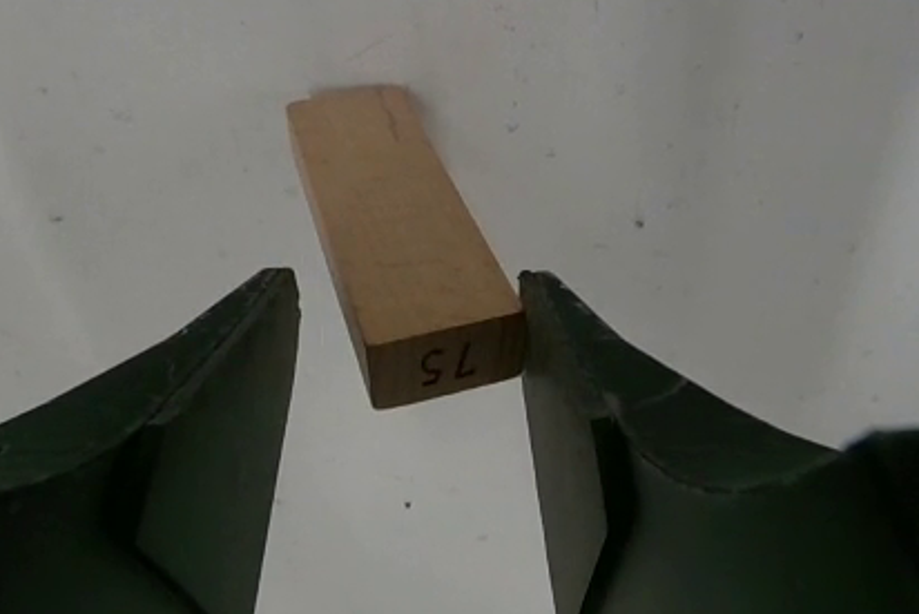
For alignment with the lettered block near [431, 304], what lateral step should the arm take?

0.5 cm right

